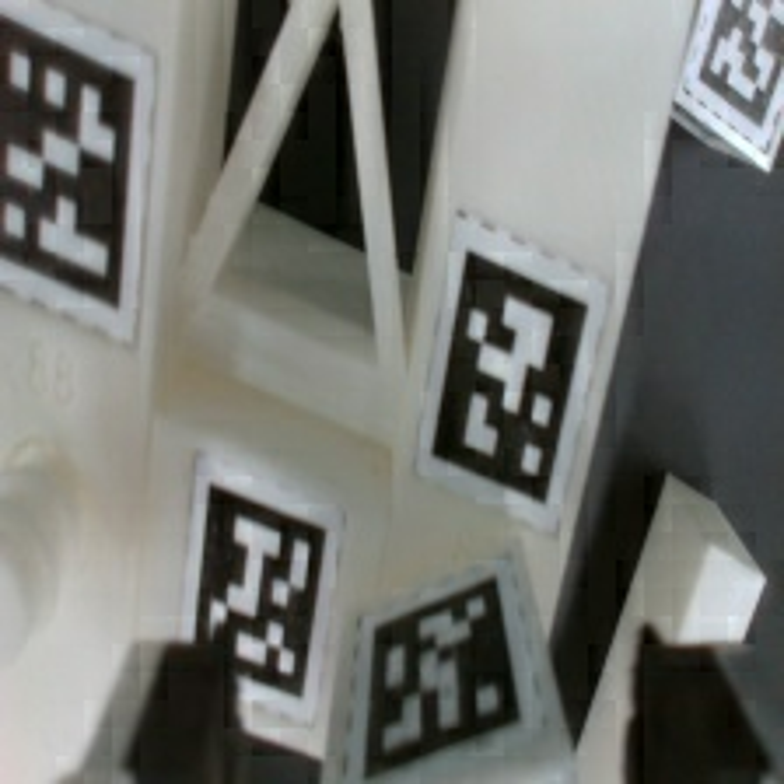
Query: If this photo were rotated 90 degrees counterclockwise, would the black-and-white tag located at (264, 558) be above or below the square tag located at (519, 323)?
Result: below
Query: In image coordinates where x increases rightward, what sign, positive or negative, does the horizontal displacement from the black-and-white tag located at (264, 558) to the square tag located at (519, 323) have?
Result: positive
